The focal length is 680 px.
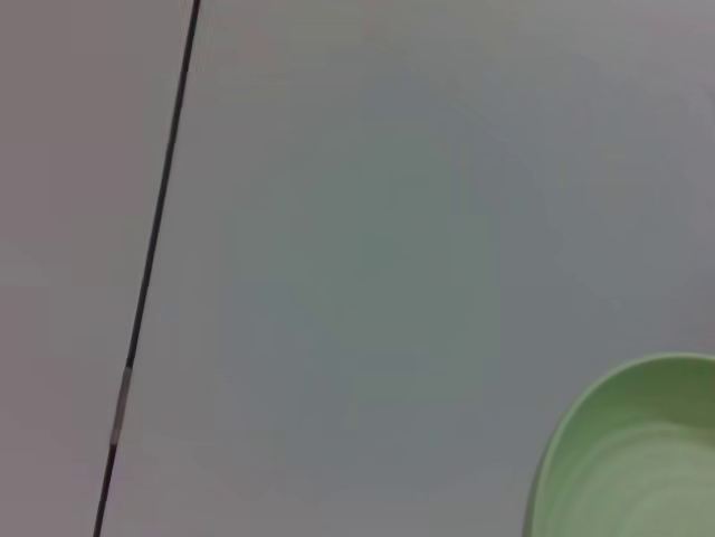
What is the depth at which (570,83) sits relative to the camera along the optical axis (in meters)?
0.504

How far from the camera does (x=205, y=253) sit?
41.9 cm

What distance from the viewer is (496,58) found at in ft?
1.592

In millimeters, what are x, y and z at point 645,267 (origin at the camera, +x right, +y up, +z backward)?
(223, 3, -518)

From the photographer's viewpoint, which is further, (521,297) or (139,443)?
(521,297)

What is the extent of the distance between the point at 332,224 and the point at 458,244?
0.092 meters

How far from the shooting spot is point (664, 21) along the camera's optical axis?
53.3 centimetres

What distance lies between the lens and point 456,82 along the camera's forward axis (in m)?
0.475

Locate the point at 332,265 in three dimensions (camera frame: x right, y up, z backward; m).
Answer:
(-0.011, 0.004, -0.443)

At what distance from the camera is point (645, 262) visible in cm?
51.9

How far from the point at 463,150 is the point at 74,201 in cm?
25.5

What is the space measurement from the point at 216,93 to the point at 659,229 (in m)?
0.343

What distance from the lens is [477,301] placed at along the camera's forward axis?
1.557 feet

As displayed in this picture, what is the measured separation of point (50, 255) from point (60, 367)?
6.5cm

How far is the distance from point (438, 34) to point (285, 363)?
247 mm

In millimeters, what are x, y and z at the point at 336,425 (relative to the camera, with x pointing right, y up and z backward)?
(-9, -100, -441)

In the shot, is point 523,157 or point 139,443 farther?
point 523,157

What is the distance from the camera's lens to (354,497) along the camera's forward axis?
444mm

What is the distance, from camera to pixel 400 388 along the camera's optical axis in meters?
0.455

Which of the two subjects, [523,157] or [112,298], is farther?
[523,157]

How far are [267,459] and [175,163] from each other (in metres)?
0.191
